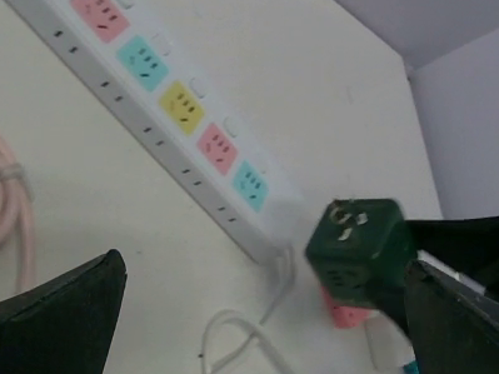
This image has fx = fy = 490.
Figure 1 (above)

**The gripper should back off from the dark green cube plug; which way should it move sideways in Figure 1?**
left

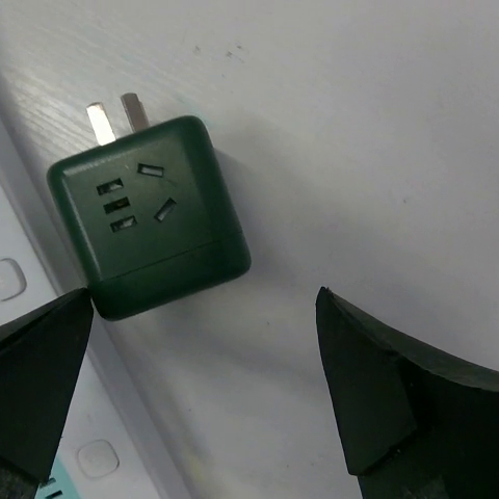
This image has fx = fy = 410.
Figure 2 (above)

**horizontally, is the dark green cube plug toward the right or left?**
left

